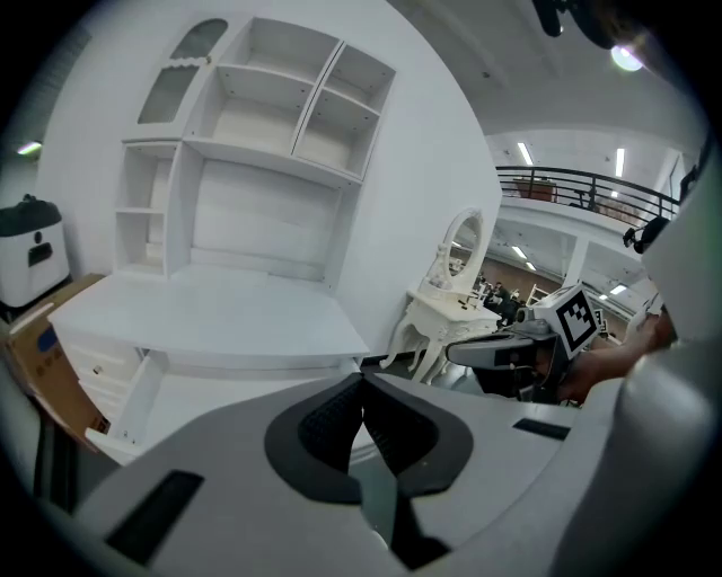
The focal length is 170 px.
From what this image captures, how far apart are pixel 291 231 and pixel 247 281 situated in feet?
1.077

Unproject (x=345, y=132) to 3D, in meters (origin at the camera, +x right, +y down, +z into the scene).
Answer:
(-0.068, -0.807, 0.687)

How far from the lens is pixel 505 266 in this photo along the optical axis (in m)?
4.225

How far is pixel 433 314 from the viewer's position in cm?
111.2

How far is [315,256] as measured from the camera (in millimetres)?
905

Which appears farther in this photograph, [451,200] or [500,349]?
[451,200]

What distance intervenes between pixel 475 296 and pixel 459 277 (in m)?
0.253

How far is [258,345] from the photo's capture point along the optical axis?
36.5cm

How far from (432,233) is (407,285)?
0.448 meters

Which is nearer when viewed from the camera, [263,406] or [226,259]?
[263,406]

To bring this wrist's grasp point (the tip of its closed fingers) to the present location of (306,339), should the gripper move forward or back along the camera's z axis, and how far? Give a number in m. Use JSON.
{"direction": "forward", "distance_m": 0.336}

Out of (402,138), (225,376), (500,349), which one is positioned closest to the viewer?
(500,349)

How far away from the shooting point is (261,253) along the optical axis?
78.0 centimetres

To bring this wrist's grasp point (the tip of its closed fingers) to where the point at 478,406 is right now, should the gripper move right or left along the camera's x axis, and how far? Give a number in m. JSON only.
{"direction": "right", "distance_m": 0.045}

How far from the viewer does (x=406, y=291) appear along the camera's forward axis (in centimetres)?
132.6

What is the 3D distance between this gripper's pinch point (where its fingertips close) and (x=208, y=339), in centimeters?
41.8

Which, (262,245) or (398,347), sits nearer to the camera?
(262,245)

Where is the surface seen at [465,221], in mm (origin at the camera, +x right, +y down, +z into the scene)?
(976, -629, 1358)

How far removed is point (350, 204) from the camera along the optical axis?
2.312ft

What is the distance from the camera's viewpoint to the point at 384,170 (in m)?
0.867

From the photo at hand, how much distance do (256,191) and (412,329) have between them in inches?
57.80

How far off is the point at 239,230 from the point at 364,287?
2.621 feet

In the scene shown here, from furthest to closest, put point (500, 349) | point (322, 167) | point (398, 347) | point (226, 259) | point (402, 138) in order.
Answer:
point (398, 347) → point (402, 138) → point (226, 259) → point (322, 167) → point (500, 349)

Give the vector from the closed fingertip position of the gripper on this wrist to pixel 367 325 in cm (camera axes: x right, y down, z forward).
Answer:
(5.4, 21.7, 116.6)

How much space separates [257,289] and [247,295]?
0.076 metres

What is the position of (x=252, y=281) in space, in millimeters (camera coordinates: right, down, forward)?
(-462, -37, 667)

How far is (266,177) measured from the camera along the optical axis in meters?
0.656
